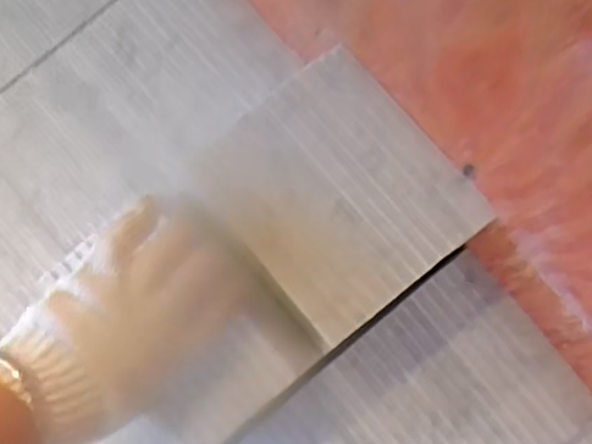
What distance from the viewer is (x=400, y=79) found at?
0.432 meters

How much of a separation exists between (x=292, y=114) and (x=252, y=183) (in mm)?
53

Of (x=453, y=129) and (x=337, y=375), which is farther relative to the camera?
(x=337, y=375)

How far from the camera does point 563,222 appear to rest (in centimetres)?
38.2

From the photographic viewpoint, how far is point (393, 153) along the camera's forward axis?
45.2 cm

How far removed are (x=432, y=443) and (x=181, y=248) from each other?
225mm

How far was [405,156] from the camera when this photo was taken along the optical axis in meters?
0.450

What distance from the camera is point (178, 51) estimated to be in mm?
555

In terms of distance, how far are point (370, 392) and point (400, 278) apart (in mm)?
103

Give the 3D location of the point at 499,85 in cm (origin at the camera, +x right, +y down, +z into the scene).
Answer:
(10.1, -6.7, 34.8)

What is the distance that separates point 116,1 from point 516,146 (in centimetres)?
34.7

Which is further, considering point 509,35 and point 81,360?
point 81,360

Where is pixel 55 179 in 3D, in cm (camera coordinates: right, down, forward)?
(-18.2, -3.2, 55.3)

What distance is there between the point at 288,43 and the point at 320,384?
25.8 centimetres

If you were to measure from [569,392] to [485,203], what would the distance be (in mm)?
169

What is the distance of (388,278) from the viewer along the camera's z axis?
44.2cm

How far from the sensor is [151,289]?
1.353 ft

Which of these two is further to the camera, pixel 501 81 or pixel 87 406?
pixel 87 406

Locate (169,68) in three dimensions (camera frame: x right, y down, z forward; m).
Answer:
(-0.097, -0.118, 0.555)

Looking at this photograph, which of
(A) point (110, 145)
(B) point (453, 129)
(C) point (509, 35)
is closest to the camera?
(C) point (509, 35)

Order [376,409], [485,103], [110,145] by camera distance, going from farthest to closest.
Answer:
[110,145] > [376,409] > [485,103]

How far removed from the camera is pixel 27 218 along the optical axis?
21.79 inches

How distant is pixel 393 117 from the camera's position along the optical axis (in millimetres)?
456
